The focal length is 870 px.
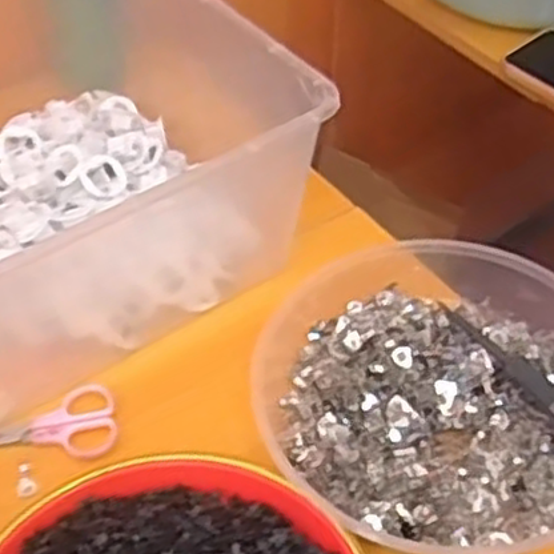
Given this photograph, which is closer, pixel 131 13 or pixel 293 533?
pixel 293 533

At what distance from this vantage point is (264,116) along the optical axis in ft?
1.98

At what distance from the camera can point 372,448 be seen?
0.51 meters

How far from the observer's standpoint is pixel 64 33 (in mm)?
736

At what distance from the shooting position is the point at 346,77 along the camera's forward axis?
46.61 inches

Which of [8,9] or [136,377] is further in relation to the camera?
[8,9]

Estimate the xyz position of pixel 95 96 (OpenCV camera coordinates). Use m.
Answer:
(-0.147, -0.144, 0.729)

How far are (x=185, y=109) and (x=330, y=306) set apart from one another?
0.21 metres

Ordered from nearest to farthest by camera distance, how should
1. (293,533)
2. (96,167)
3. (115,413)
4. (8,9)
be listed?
1. (293,533)
2. (115,413)
3. (96,167)
4. (8,9)

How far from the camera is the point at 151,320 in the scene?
589 millimetres

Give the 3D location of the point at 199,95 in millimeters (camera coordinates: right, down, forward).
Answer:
(-58, -135, 673)

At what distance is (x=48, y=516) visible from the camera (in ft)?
1.55

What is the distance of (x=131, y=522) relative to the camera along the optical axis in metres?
0.47

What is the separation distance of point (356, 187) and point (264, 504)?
2.107ft

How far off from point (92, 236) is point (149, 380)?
4.00 inches

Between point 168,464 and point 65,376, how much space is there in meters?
0.10

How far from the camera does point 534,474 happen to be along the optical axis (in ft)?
1.63

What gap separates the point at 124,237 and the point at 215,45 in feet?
0.47

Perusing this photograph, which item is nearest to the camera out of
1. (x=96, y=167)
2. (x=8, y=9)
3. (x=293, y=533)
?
(x=293, y=533)

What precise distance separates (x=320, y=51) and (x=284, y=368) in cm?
51.1

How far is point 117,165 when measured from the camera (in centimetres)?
64.8

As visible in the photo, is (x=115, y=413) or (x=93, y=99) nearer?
(x=115, y=413)

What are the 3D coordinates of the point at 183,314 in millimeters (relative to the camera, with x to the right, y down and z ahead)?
(-64, 27, 596)
